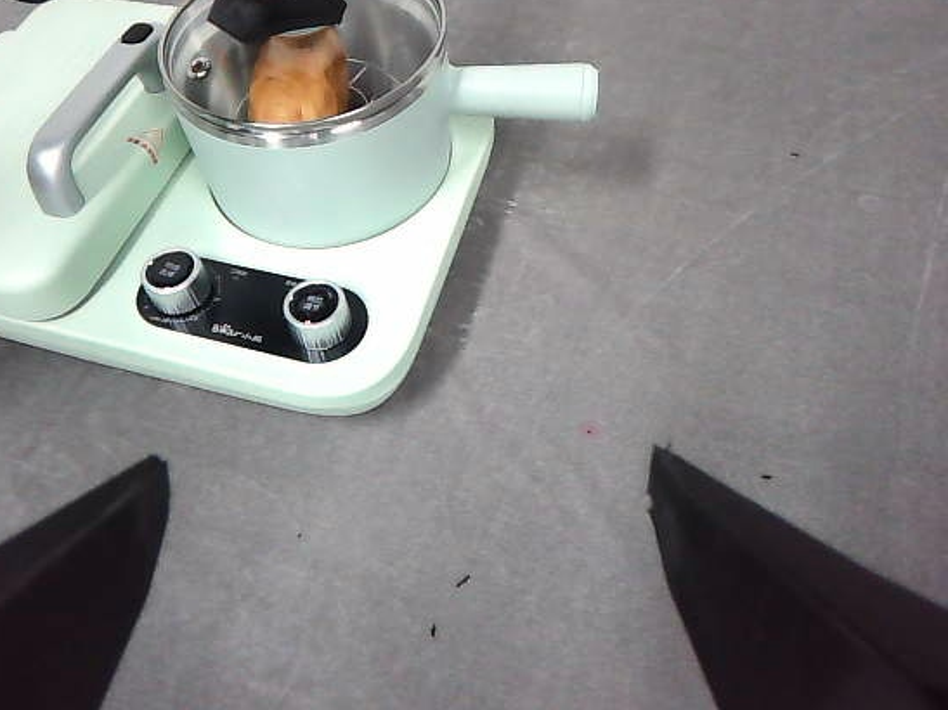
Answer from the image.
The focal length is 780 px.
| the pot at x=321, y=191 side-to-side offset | 4.6 centimetres left |
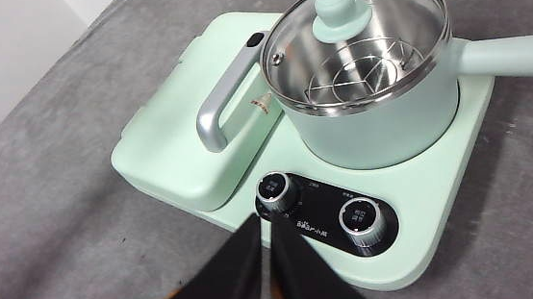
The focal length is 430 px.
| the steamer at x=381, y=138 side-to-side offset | 9.3 centimetres right |
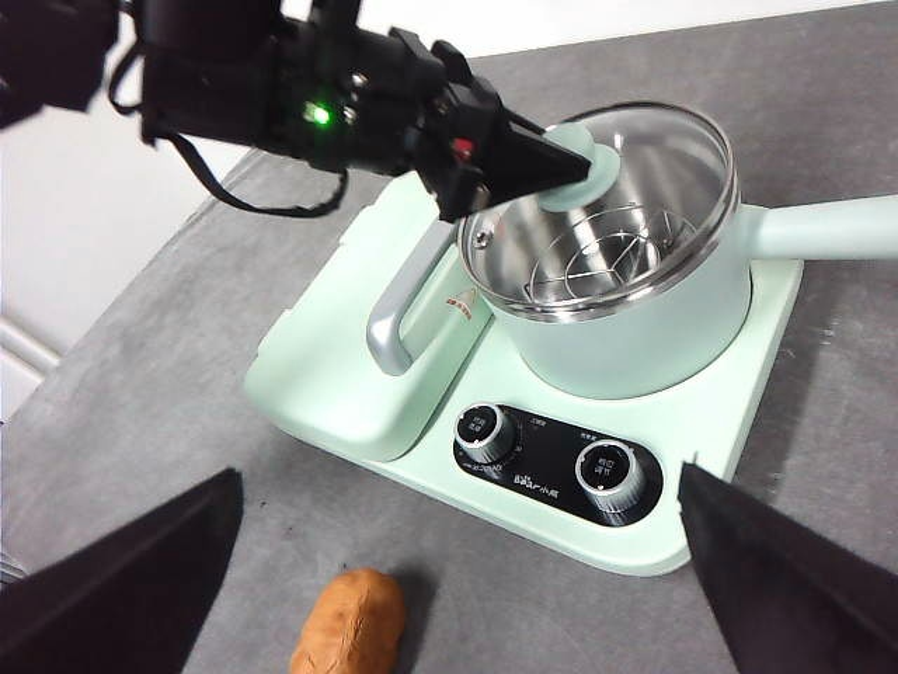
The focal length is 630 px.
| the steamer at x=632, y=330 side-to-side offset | 8.8 centimetres right |
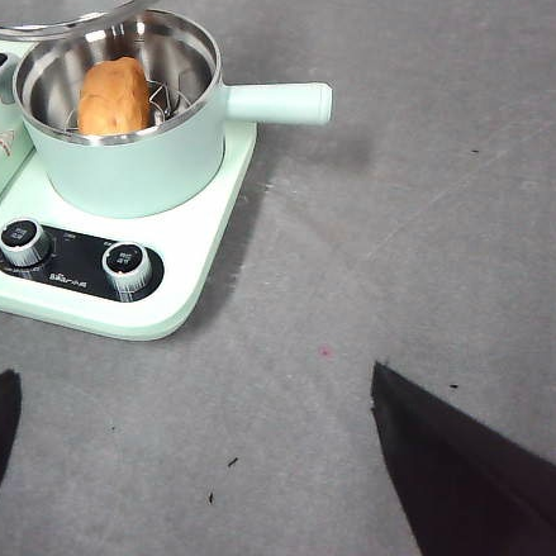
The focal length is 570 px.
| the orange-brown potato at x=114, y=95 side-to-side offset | 5.8 centimetres left |
